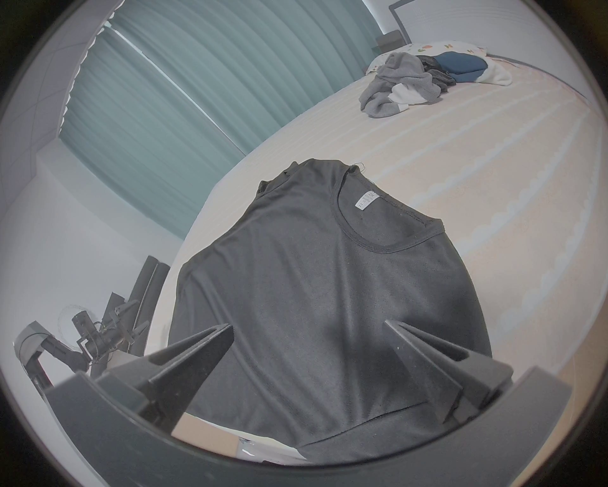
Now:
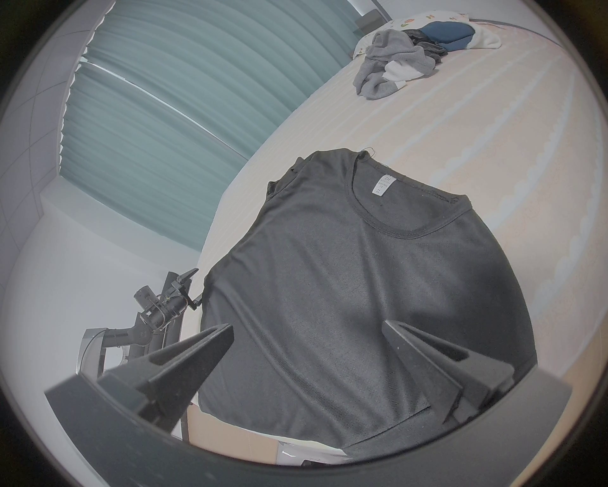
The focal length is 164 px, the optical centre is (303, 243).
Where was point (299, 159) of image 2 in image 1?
[294, 163]
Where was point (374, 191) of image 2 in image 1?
[357, 205]
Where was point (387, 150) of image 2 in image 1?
[376, 167]
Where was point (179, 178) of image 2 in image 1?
[174, 163]
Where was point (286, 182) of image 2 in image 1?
[277, 184]
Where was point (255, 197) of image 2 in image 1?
[245, 193]
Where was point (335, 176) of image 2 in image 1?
[324, 185]
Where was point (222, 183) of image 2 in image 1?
[216, 174]
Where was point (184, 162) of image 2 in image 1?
[182, 147]
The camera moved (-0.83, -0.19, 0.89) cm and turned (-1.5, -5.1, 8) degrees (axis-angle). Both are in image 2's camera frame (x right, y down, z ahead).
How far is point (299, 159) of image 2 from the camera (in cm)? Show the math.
Same point in image 1: (294, 163)
Lens distortion: too large to triangulate
Estimated depth ~ 40.2 cm
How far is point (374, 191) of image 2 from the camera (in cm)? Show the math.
Same point in image 1: (357, 205)
Lens distortion: small
With the camera's turn undone = (357, 205) rotated by (1.5, 5.1, -8) degrees = (368, 191)
Disparity in x = 368 - 374 = -6 px, too small to triangulate
Estimated depth ~ 19.7 cm
